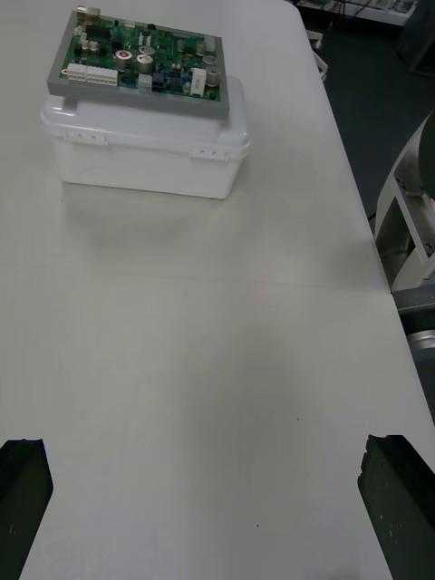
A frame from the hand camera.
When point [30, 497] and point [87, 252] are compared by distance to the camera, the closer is point [30, 497].
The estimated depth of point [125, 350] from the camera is 38.8cm.
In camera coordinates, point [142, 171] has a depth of 46.3cm.
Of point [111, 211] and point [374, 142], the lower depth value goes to point [111, 211].
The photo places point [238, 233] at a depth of 50.5cm.
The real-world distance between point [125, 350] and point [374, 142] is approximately 201.2cm.
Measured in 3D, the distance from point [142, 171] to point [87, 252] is 12.7cm.
